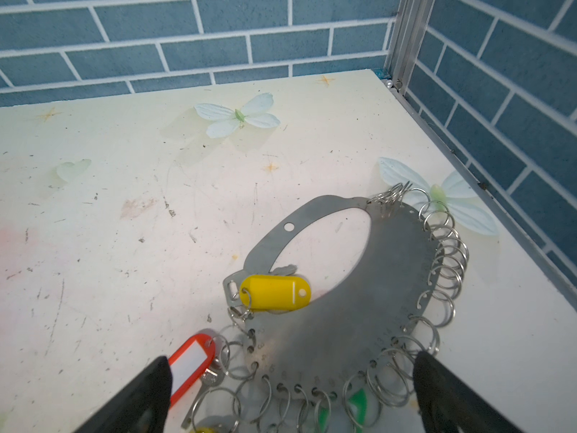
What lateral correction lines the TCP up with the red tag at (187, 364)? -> Left by 34 mm
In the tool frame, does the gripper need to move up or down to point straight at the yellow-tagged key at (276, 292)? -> Down
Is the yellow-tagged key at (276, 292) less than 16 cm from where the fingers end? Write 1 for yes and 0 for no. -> 1
